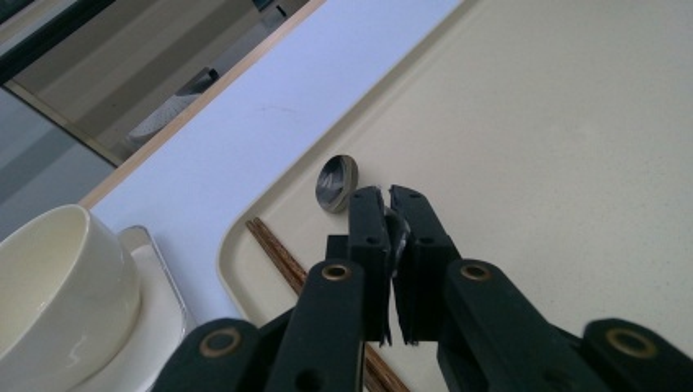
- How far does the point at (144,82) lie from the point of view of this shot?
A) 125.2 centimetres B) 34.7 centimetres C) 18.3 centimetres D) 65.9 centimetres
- A) 125.2 centimetres
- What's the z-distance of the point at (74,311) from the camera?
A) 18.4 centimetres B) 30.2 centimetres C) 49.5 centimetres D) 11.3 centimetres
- A) 18.4 centimetres
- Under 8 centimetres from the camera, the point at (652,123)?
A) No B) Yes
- A) No
